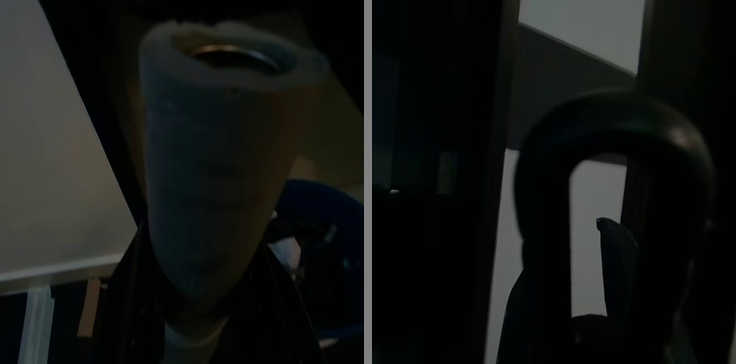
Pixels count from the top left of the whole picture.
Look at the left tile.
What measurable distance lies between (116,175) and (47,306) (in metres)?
0.497

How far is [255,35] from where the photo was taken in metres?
0.067

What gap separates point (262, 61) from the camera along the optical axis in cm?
6.6

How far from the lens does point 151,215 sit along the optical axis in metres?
0.064

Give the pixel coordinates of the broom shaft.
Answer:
(219, 175)

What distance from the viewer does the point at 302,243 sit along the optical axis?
0.642 m

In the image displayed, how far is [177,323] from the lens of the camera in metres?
0.081

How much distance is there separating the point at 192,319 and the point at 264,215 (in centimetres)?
3.7

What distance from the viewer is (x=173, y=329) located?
83 millimetres

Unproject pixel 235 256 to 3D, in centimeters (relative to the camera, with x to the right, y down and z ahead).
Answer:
(1.1, 1.6, 6.5)

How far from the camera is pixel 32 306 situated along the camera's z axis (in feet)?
2.521

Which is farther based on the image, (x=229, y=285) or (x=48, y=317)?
(x=48, y=317)

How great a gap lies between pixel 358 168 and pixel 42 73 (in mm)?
843

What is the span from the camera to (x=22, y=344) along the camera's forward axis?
719 mm

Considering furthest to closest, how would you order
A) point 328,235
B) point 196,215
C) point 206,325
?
1. point 328,235
2. point 206,325
3. point 196,215

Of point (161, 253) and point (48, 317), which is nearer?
point (161, 253)

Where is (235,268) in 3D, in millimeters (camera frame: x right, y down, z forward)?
(12, 19, 68)
